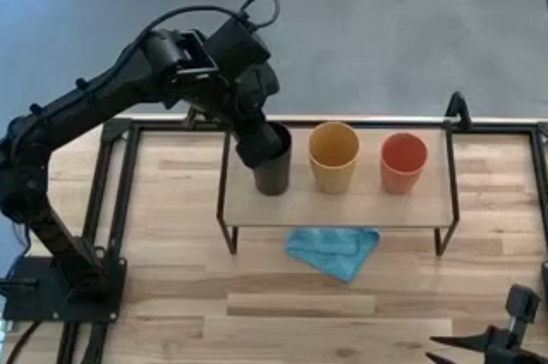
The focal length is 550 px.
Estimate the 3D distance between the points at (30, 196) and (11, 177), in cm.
3.9
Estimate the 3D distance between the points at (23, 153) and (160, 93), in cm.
17.6
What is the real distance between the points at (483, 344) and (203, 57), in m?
0.48
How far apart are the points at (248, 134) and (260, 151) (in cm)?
3.4
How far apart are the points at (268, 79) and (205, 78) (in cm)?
12.1
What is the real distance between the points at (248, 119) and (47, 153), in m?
0.29
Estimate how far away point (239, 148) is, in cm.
80.5
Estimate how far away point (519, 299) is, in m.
0.55
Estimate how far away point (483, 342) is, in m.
0.56
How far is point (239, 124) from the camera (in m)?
0.82
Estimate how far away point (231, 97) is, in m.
0.77
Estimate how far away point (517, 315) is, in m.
0.55
